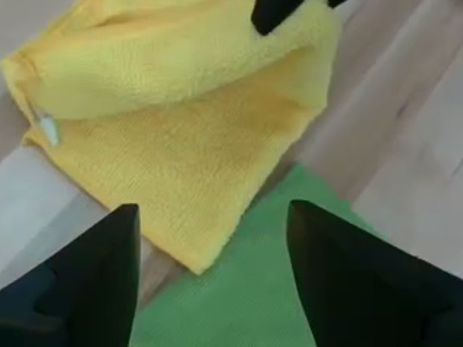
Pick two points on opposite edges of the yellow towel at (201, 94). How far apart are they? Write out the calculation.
True size ≈ 15.8 cm
Edges: (74, 4), (282, 152)
Size in pixels = √((282 - 74)² + (152 - 4)²) = 255 px
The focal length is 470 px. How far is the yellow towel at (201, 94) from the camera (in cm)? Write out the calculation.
Distance from the camera = focal length · true size / size in pixels = 470 · 15.8 / 255 = 29.1 cm
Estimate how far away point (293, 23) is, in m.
0.171
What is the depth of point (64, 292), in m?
0.065
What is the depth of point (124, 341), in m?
0.087
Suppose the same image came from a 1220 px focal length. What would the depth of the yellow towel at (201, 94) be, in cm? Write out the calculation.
Distance from the camera = focal length · true size / size in pixels = 1220 · 15.8 / 255 = 75.6 cm
